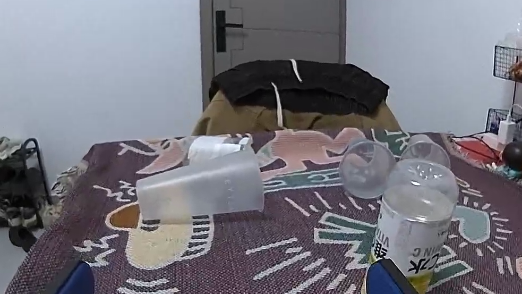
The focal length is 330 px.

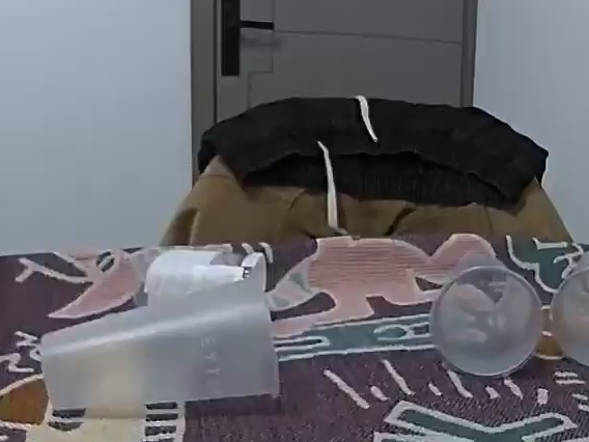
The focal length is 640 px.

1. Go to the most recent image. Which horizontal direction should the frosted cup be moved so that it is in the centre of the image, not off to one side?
Right.
